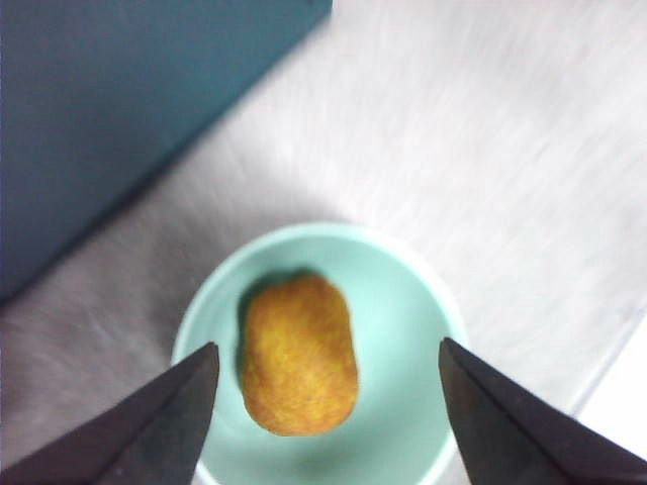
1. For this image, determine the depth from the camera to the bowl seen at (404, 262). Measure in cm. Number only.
20.9
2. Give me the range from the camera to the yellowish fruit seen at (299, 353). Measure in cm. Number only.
19.5
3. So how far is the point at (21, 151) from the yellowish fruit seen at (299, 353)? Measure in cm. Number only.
17.7
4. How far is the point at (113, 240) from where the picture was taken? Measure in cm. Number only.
23.6
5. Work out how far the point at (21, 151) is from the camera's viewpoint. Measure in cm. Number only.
23.5
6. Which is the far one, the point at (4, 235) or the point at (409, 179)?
point at (409, 179)
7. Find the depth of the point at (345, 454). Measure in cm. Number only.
22.5
